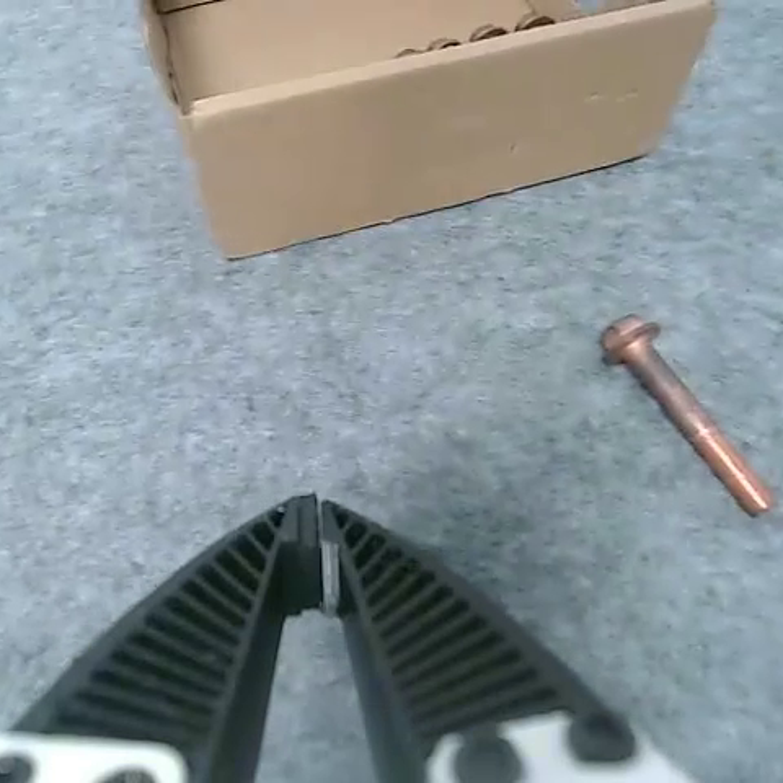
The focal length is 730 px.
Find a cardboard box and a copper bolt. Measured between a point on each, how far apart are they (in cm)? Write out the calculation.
Cardboard box: pixel (320, 134), depth ≈ 25.1 cm
Copper bolt: pixel (628, 338), depth ≈ 24.5 cm
Offset in the image plane ≈ 12.4 cm
Depth offset = 25.1 − 24.5 = 0.6 cm
Total distance = √(offset in the image plane² + depth offset²) = √(12.4² + 0.6²) = 12.4 cm
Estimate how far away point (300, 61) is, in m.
0.355
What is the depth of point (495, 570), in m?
0.218
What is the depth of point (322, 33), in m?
0.368
